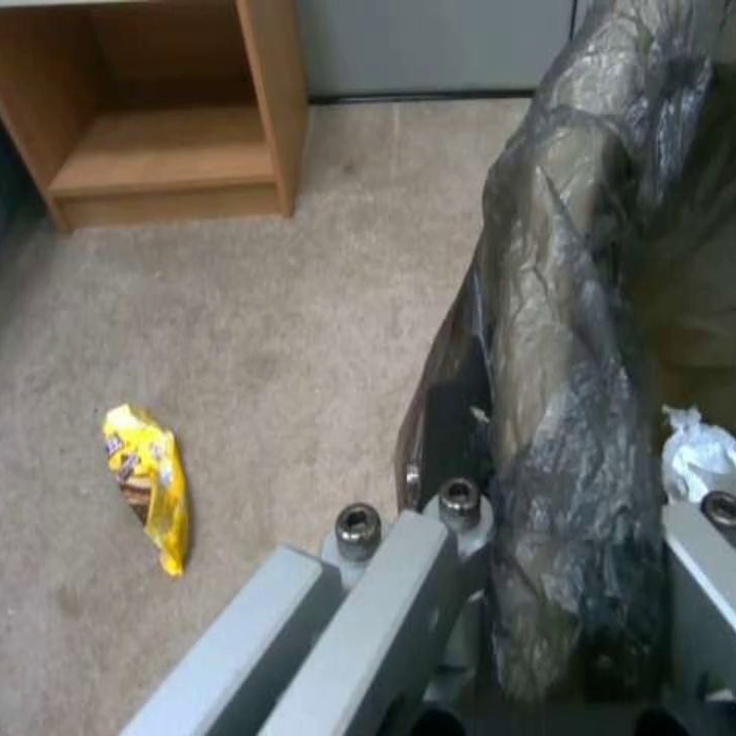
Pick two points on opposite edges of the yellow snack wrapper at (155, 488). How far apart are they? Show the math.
Real size ≈ 7.2 cm
Opposite edges: (125, 496), (185, 481)
Apparent size = √((185 - 125)² + (496 - 481)²) = 62 px
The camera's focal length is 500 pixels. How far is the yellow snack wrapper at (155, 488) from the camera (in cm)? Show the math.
Distance from the camera = focal length × real size / apparent size = 500 × 7.2 / 62 = 58.1 cm
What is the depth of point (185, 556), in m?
0.564
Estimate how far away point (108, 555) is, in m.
0.564
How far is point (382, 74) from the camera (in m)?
1.054
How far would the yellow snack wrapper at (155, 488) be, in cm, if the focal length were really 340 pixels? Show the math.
Distance from the camera = focal length × real size / apparent size = 340 × 7.2 / 62 = 39.5 cm
